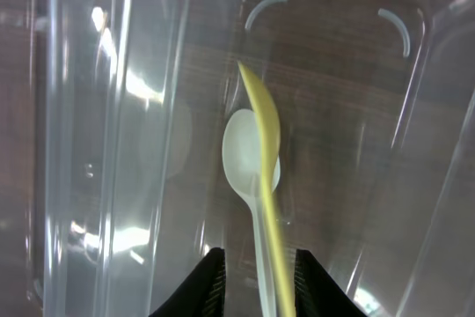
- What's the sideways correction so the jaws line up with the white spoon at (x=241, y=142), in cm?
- left: 1.2 cm
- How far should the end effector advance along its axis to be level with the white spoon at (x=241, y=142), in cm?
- about 9.5 cm
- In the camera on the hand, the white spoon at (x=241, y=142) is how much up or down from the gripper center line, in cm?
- up: 0.5 cm
